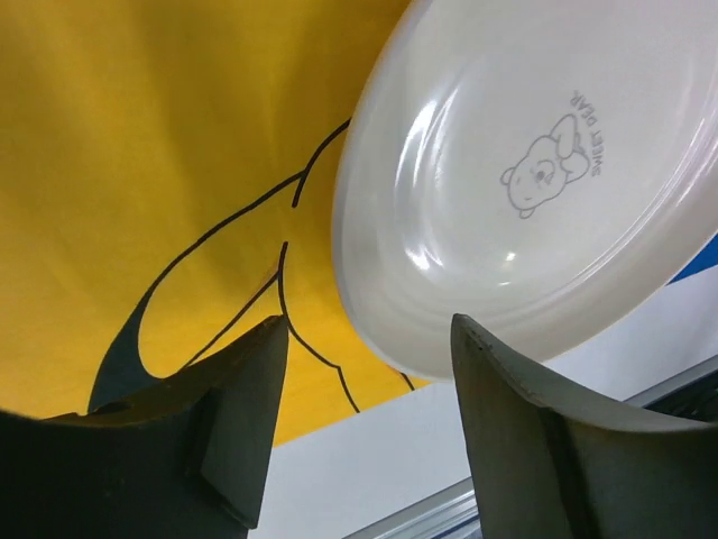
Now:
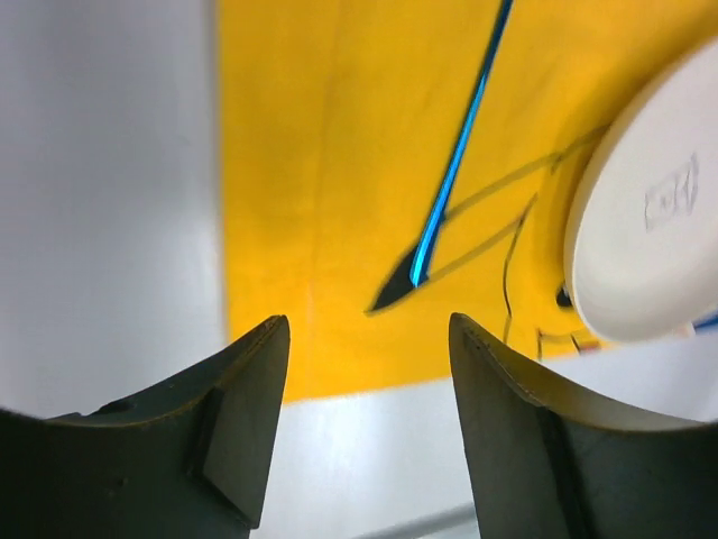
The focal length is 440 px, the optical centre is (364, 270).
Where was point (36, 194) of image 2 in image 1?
out of view
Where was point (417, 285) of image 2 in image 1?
hidden
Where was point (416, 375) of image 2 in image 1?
hidden
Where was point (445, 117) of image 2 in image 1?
out of view
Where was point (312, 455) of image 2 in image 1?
out of view
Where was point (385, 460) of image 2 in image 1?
hidden
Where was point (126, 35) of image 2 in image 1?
out of view
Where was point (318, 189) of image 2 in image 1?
out of view
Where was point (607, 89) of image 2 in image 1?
[317, 46]
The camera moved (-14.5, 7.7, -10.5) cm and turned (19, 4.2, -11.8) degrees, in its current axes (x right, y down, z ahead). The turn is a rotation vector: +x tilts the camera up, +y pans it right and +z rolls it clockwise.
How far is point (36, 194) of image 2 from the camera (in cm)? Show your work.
In image 1: out of view, so can't triangulate
Depth by eye ≈ 16.9 cm
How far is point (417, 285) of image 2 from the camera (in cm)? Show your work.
In image 1: hidden, so can't triangulate
Depth by eye ≈ 24.7 cm
